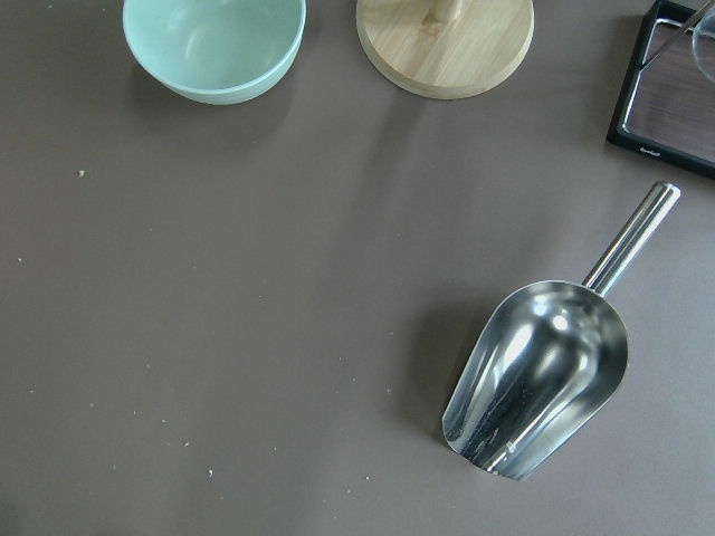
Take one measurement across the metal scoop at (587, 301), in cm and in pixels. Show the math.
Actual span ≈ 23.8 cm
Endpoints: (477, 466), (666, 184)
Span in the image = √((666 - 477)² + (466 - 184)²) = 339 px
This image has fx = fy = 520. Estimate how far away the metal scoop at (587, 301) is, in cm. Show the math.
Distance from the camera = focal length · actual span / span in the image = 520 · 23.8 / 339 = 36.5 cm
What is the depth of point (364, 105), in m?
0.43
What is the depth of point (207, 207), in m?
0.41
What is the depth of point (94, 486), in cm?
37.1
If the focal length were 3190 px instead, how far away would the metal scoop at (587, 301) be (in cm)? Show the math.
Distance from the camera = focal length · actual span / span in the image = 3190 · 23.8 / 339 = 224.0 cm
